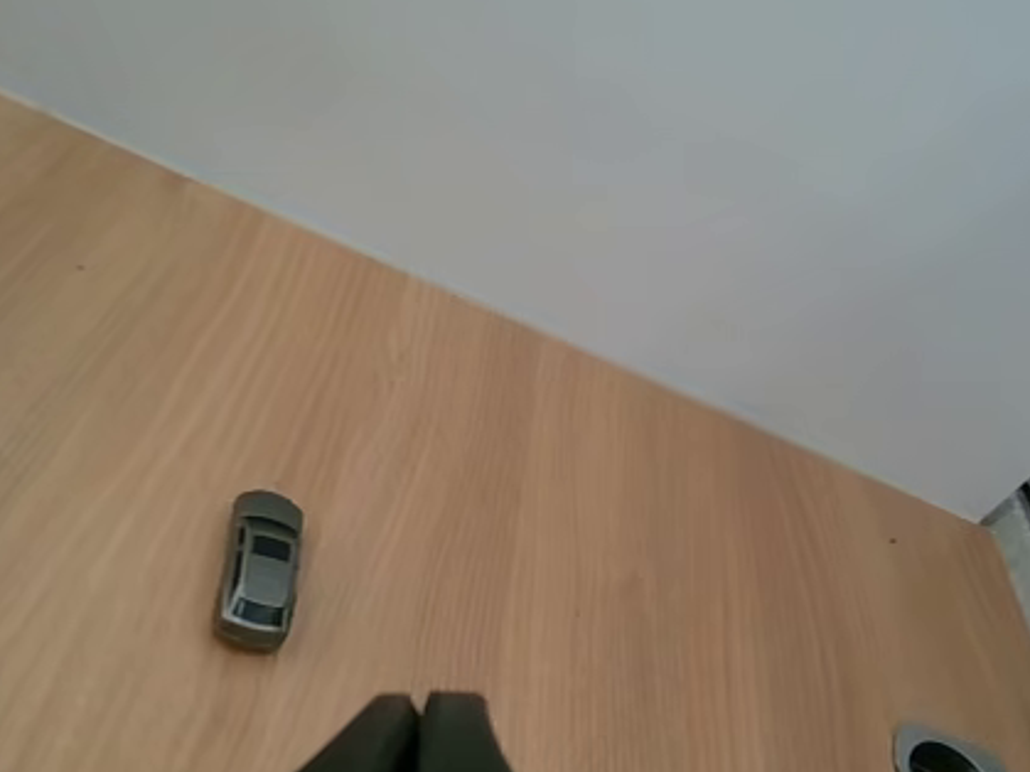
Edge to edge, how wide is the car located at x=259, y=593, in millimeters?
about 25 mm
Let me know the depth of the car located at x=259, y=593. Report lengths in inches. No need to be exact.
about 13 in
